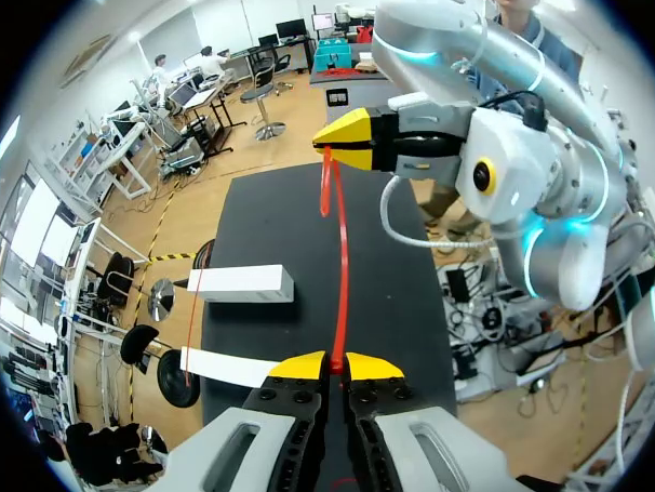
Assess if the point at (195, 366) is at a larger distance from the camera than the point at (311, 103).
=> No.
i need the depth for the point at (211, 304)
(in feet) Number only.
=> 2.0
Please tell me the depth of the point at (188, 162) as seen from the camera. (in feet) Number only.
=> 7.3
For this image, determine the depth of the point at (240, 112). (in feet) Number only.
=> 9.5
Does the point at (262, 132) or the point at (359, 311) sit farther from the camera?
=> point at (262, 132)
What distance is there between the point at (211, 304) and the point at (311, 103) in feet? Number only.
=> 9.7
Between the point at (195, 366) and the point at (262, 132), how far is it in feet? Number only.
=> 8.4
